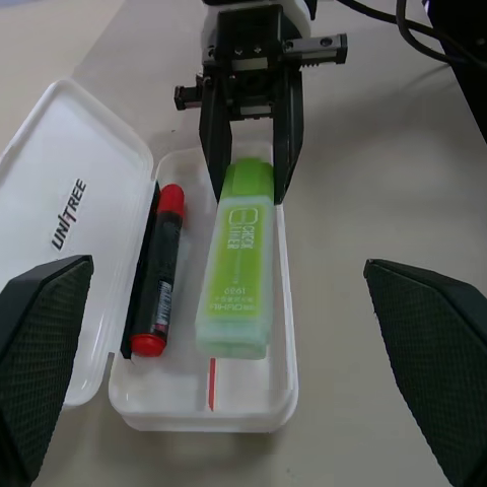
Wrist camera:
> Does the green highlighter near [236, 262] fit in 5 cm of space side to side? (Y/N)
Y
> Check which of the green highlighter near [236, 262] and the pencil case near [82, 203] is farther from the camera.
the pencil case
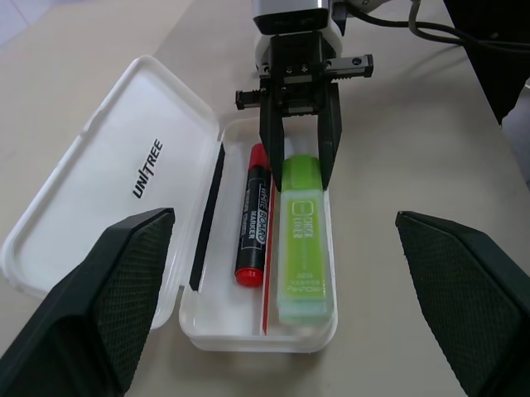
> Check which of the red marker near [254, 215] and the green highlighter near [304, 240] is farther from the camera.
the red marker
